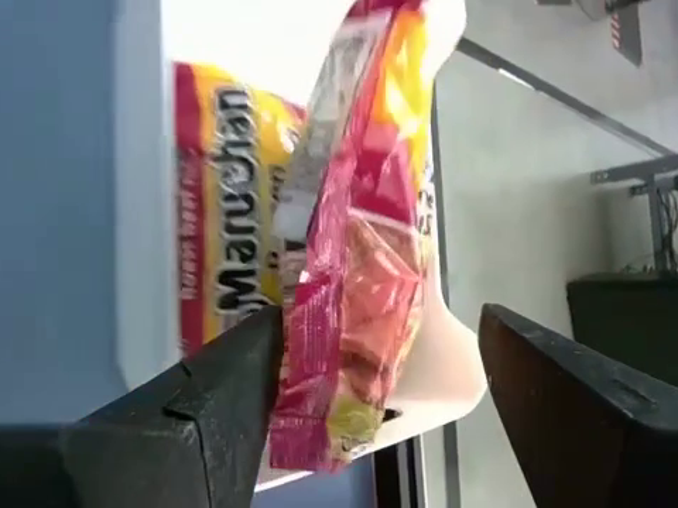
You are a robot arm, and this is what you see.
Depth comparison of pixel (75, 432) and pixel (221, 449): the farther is pixel (221, 449).
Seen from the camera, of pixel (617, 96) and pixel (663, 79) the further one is pixel (663, 79).
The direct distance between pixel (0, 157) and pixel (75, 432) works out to 17.2 centimeters.
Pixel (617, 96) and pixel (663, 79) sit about 90.2 centimeters from each other.
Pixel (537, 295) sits 202.2 centimeters from the camera.
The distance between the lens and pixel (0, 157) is 16.7 centimeters.
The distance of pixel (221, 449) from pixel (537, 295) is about 215.8 centimeters.
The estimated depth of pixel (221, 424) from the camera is 6.6 centimeters.
